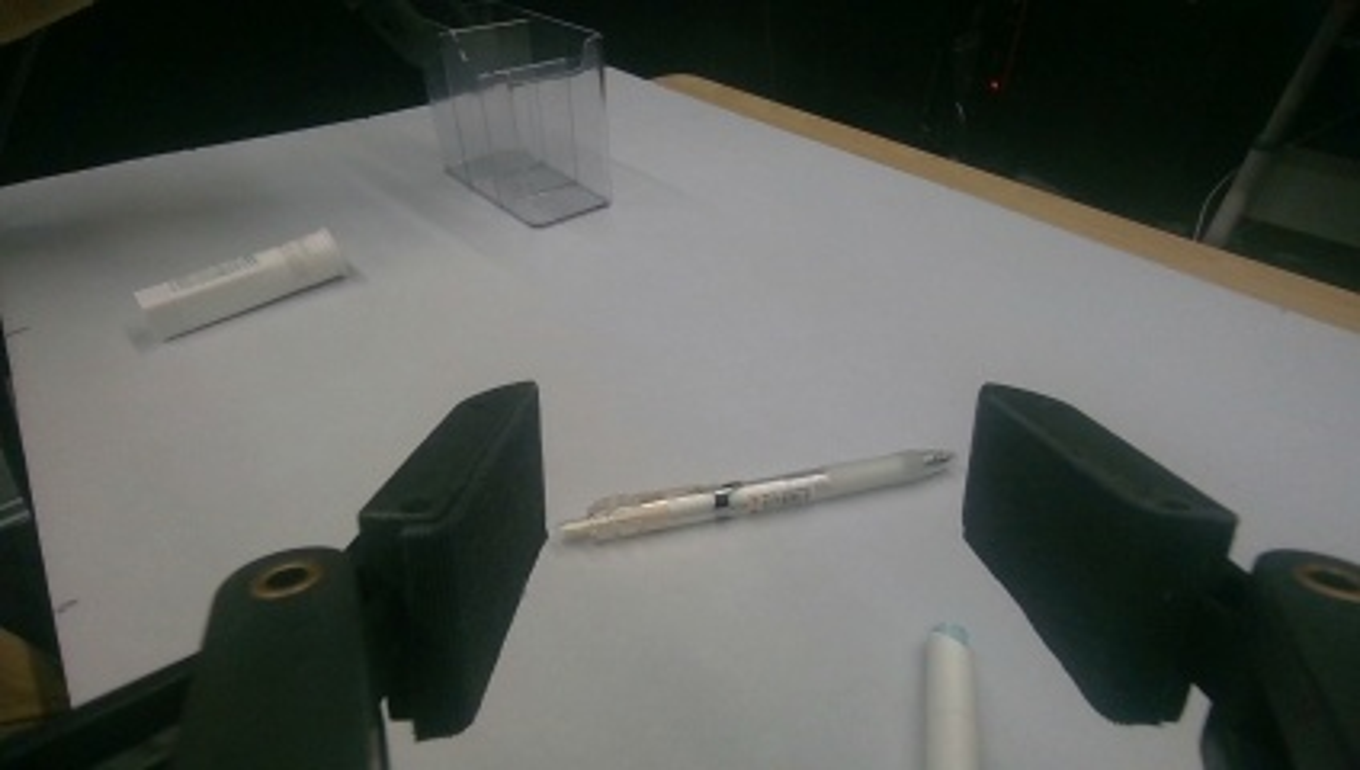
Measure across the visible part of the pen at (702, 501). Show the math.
Actual size ≈ 14.4 cm
Opposite edges: (564, 525), (947, 461)
Size in pixels = √((947 − 564)² + (525 − 461)²) = 388 px
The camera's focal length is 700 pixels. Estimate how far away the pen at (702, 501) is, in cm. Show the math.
Distance = focal length × actual size / size in pixels = 700 × 14.4 / 388 = 26.0 cm
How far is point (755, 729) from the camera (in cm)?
18.8
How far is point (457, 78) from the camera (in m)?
0.41
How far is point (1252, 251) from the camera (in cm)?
145.7
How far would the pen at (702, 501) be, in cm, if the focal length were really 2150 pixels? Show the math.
Distance = focal length × actual size / size in pixels = 2150 × 14.4 / 388 = 79.8 cm
